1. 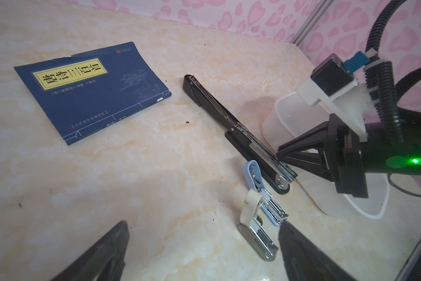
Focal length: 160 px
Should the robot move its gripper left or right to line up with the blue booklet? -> left
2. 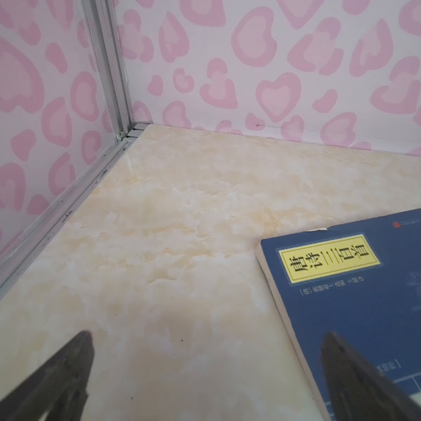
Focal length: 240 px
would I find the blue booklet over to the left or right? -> right
